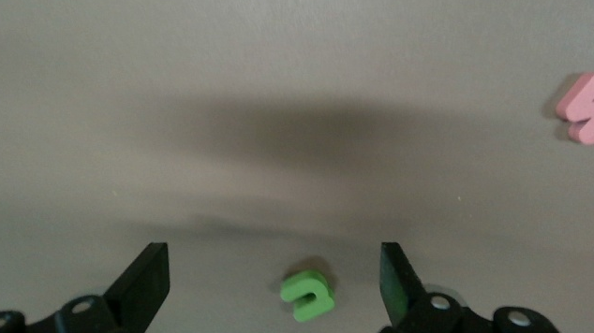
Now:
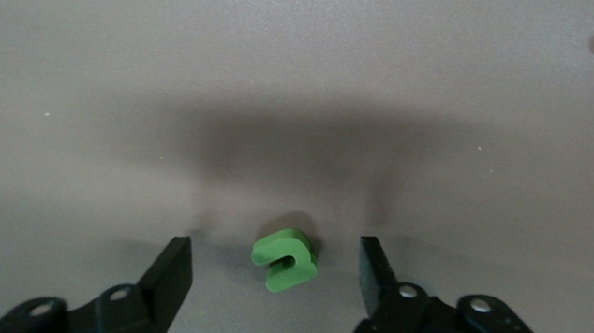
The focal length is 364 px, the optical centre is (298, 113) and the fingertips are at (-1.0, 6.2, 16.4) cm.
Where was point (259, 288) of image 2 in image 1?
[289, 318]
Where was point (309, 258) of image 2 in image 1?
[327, 293]
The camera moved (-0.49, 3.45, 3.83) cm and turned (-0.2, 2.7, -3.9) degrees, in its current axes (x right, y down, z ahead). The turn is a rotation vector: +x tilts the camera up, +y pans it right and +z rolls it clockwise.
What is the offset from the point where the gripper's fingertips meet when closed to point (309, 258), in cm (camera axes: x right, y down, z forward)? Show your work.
Same point in image 1: (327, 293)
Lens distortion: small
Corrected for the turn = (327, 293) rotated by (0.2, -2.7, 3.9) degrees = (298, 292)
Shift in y = 292 - 258 = 34 px
Pixels from centre = 292 - 113 = 179 px
Depth = (focal length · move down - pixels from centre · move ahead) / shift = (364 · 3.45 - 179 · 3.83) / 34 = (1255.8 - 685.57) / 34 = 570.23 / 34 = 16.8 cm
Right of the camera = (x - centre x) · depth / focal length = (309 - 298) · 16.8 / 364 = 0.5 cm
Down from the camera = (y - centre y) · depth / focal length = (258 - 113) · 16.8 / 364 = 6.7 cm
From the fingertips = (right, down, depth) - fingertips = (0.5, 6.7, 16.8) - (-1.0, 6.2, 16.4) = (1.5, 0.5, 0.4) cm
If I closed now, would that point be between the fingertips? yes
